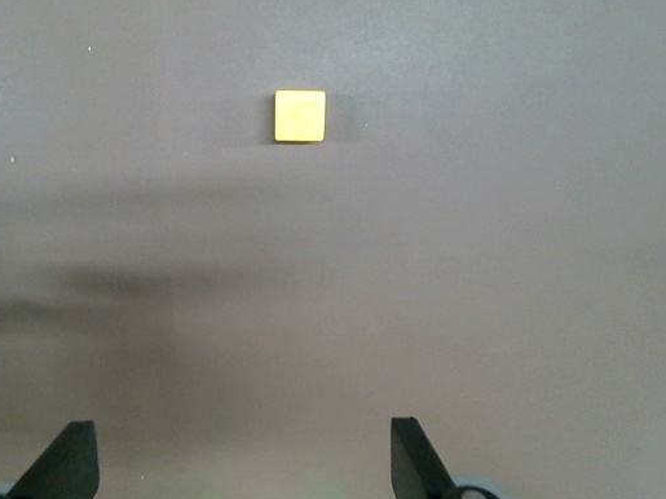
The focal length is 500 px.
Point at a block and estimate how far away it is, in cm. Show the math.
Pixel: (299, 114)
Edge pixels: (274, 116), (325, 116)
Size in pixels = 325 - 274 = 51 px
Real size ≈ 5.2 cm
Depth = focal length * real size / size in pixels = 500 * 5.2 / 51 = 51.0 cm
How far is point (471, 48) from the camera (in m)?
0.535
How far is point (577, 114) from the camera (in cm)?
55.1
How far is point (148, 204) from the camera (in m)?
0.584
